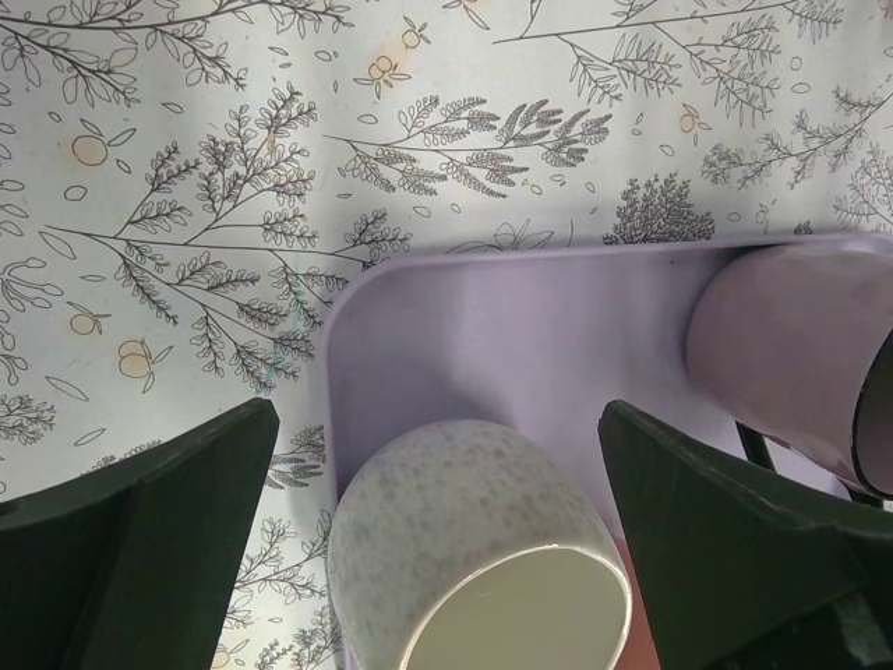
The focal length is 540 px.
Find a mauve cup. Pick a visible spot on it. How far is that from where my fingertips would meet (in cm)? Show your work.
Where the fingertips would meet: at (436, 410), depth ≈ 14.9 cm
Mauve cup: at (789, 348), depth ≈ 20.1 cm
Forward = object depth - fingertip depth = 20.1 - 14.9 = 5.2 cm
Right of the fingertips ≈ 13.1 cm
Down from the fingertips ≈ -1.7 cm
Straight-line distance = √(forward² + right² + down²) = √(5.2² + 13.1² + (-1.7)²) = 14.2 cm
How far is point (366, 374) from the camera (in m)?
0.210
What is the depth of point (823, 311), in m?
0.193
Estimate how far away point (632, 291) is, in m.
0.240
